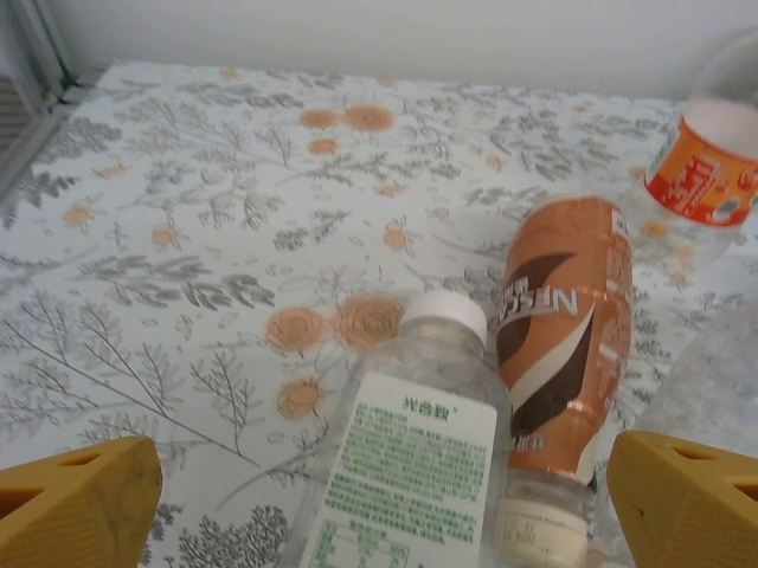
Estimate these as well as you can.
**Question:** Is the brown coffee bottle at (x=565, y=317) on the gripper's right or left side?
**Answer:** Easy: right.

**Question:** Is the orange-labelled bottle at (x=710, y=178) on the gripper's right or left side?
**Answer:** Easy: right.

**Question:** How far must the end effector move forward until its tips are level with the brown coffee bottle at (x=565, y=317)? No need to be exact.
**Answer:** Around 10 centimeters to go.

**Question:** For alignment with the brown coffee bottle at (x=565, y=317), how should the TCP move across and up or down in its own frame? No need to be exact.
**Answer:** It's 8 centimeters to the right and 2 centimeters down.

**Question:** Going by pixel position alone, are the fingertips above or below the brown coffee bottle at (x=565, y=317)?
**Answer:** In the picture, the fingertips are below the brown coffee bottle at (x=565, y=317).

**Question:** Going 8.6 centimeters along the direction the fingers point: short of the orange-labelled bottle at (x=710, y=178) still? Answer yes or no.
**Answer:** Yes.

